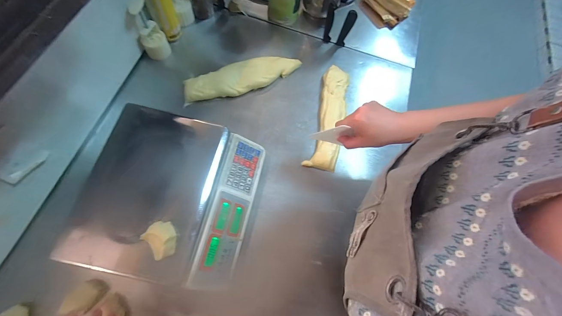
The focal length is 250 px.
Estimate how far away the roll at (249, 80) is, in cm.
68.9
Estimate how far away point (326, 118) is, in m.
0.68
